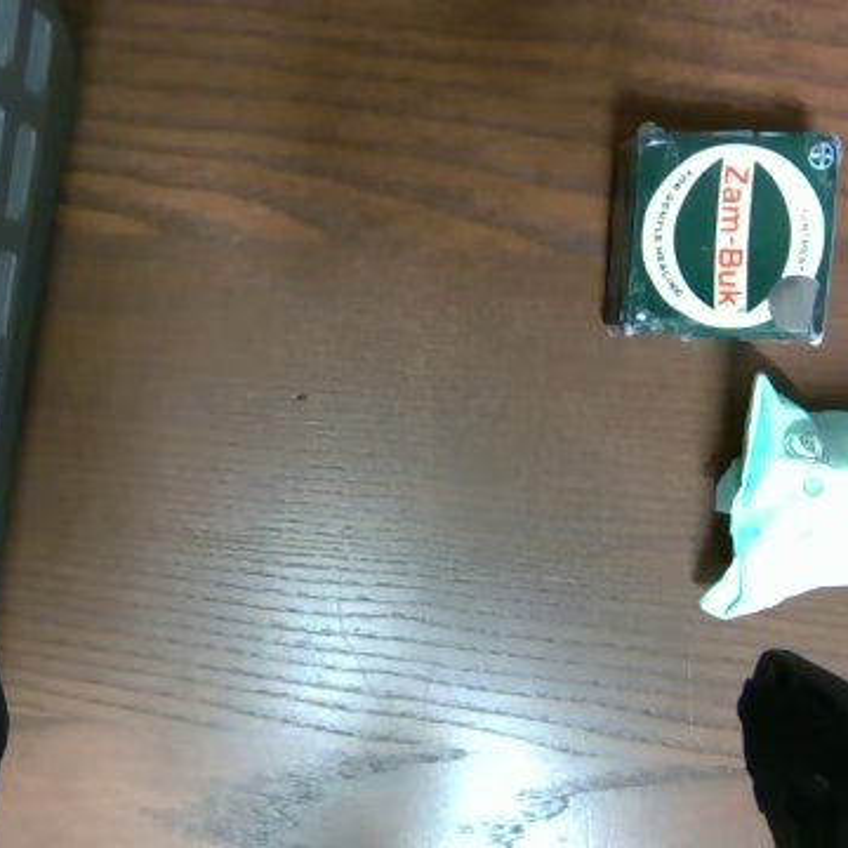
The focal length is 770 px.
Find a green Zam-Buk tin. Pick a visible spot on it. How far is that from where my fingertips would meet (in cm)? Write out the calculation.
Where the fingertips would meet: pixel (359, 696), depth ~ 9.5 cm
Green Zam-Buk tin: pixel (724, 208), depth ~ 23.3 cm
Forward = object depth - fingertip depth = 23.3 - 9.5 = 13.8 cm
Right of the fingertips ~ 11.0 cm
Down from the fingertips ~ -10.0 cm
Straight-line distance = sqrt(forward**2 + right**2 + down**2) = sqrt(13.8**2 + 11.0**2 + (-10.0)**2) = 20.3 cm
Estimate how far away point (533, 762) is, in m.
0.278
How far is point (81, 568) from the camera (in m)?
0.282
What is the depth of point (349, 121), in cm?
26.0
